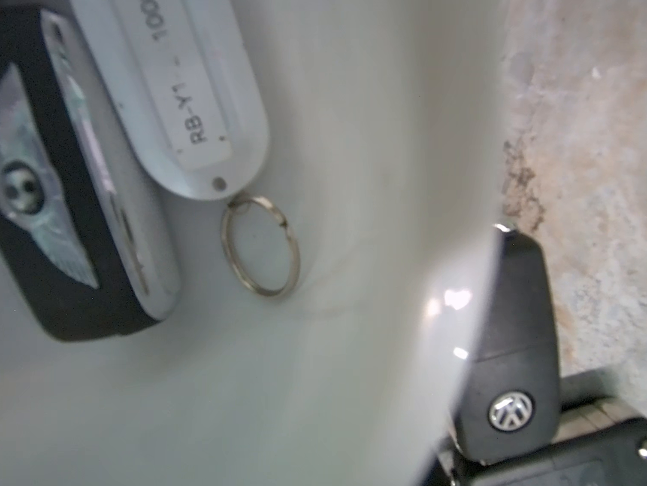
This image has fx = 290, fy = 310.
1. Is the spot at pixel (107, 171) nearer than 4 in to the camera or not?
yes
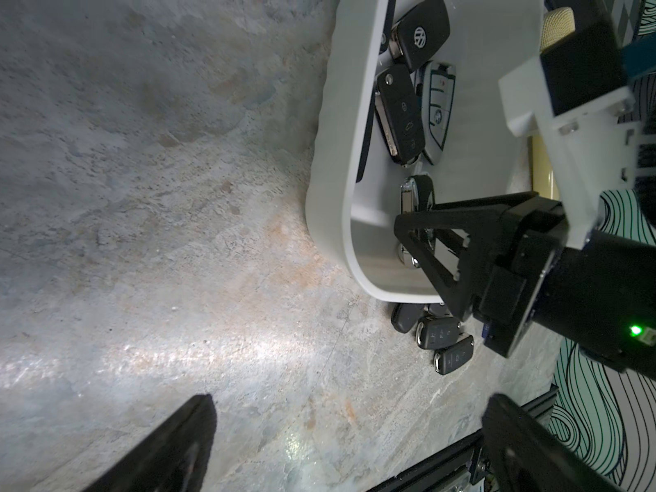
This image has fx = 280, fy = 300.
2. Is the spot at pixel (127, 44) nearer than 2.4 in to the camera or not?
no
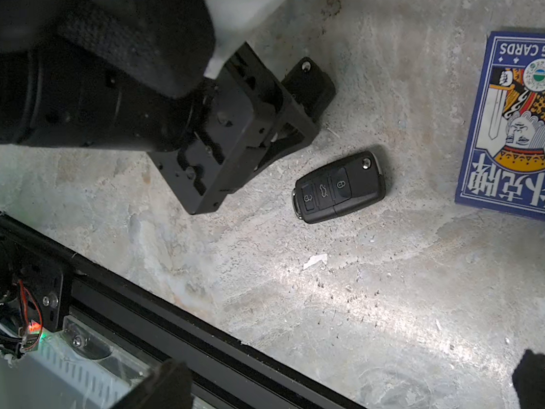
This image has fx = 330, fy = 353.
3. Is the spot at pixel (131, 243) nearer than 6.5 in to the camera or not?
no
